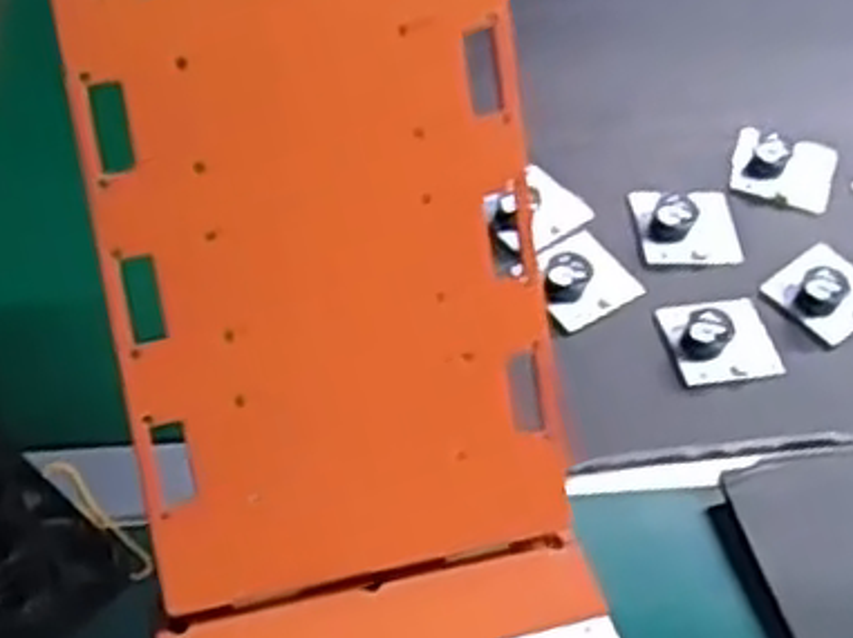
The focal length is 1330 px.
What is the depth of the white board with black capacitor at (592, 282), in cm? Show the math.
Edge pixels: (556, 328), (638, 280)
Real size ~ 4.6 cm
Apparent size = sqrt((638 - 556)**2 + (328 - 280)**2) = 95 px
Distance from the camera = focal length * real size / apparent size = 1330 * 4.6 / 95 = 64.4 cm
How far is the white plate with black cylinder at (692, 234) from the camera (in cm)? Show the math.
Edge pixels: (634, 227), (736, 227)
Real size ~ 5.1 cm
Apparent size = 736 - 634 = 102 px
Distance from the camera = focal length * real size / apparent size = 1330 * 5.1 / 102 = 66.5 cm
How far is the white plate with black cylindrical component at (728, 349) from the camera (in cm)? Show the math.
Edge pixels: (656, 311), (784, 371)
Real size ~ 6.7 cm
Apparent size = sqrt((784 - 656)**2 + (371 - 311)**2) = 141 px
Distance from the camera = focal length * real size / apparent size = 1330 * 6.7 / 141 = 63.2 cm
